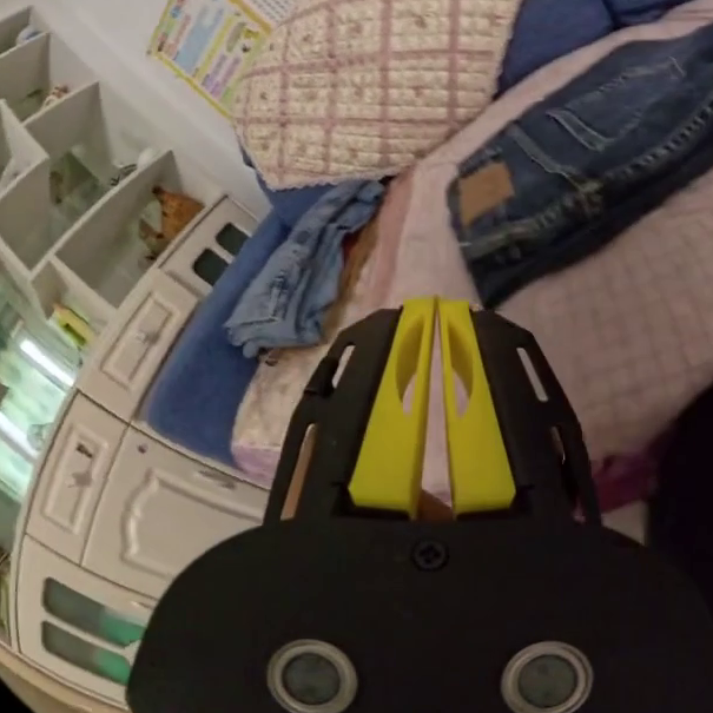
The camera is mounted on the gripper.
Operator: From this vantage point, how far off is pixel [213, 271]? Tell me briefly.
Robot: The distance from the camera to pixel [213, 271] is 139.9 cm.
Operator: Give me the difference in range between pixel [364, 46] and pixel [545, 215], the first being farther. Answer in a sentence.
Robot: The depth offset of pixel [364, 46] relative to pixel [545, 215] is 31.9 cm.
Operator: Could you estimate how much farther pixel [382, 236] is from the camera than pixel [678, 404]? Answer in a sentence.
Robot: Taking pixel [678, 404] as the reference, pixel [382, 236] is farther away by 55.3 cm.
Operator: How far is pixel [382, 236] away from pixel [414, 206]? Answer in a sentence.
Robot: A straight line from pixel [382, 236] to pixel [414, 206] would be 9.9 cm long.
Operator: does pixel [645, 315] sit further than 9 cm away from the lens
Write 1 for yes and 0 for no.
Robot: 1
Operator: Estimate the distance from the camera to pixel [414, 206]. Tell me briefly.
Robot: The camera is separated from pixel [414, 206] by 64.4 cm.
